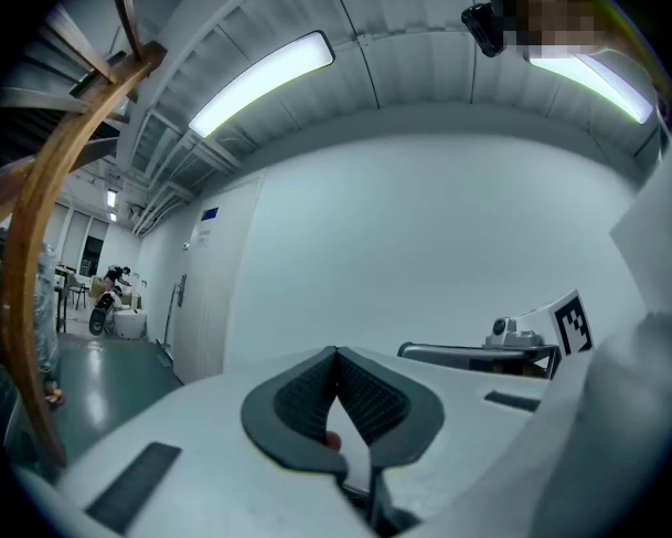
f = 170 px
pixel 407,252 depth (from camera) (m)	0.741
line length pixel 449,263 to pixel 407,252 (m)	0.197
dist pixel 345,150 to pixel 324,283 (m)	0.939
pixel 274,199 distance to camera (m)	1.165
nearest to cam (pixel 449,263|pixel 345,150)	pixel 449,263
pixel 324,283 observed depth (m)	0.853
